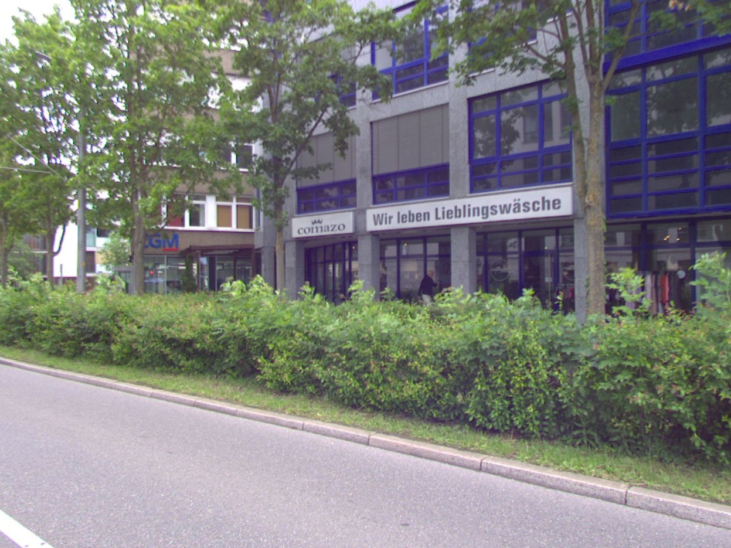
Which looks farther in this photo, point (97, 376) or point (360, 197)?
point (360, 197)

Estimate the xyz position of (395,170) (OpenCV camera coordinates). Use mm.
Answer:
(971, -3261, 18885)

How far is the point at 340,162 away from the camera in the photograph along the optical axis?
20.6m

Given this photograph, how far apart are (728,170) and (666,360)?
35.8 feet

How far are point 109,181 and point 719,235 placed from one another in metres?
20.3

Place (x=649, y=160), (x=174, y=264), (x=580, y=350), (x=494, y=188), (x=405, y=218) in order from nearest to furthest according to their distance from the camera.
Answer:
(x=580, y=350)
(x=649, y=160)
(x=494, y=188)
(x=405, y=218)
(x=174, y=264)

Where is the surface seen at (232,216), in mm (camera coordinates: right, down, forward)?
(-7442, -3137, 32732)

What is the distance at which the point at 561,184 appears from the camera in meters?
15.1

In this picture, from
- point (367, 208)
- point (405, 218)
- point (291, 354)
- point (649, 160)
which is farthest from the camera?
point (367, 208)

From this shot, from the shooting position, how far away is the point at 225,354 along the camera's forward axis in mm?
8444

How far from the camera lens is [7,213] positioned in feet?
99.4

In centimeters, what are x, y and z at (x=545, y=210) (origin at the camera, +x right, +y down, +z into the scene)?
(469, -162, 1525)

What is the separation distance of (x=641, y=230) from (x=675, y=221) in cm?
103

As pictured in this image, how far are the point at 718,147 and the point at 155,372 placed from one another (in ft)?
42.5

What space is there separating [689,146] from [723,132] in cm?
71

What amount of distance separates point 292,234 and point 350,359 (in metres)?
15.5

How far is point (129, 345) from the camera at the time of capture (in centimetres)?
1013

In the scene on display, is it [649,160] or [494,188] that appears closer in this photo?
[649,160]

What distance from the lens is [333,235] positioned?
20500 mm

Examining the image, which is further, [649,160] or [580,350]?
[649,160]

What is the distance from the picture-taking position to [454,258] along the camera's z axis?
20441 millimetres

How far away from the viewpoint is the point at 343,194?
20.5 metres

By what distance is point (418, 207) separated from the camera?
1799 cm
